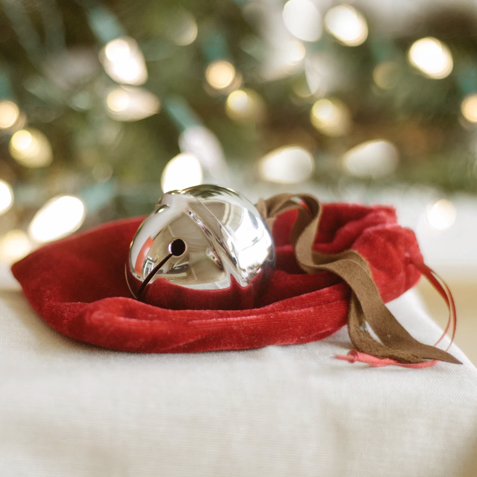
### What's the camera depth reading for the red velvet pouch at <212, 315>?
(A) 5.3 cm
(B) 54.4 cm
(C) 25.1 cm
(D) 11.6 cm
C

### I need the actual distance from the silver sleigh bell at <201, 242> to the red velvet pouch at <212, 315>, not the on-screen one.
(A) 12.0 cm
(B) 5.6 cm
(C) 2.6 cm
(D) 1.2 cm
C

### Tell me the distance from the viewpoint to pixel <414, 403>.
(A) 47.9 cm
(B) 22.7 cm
B

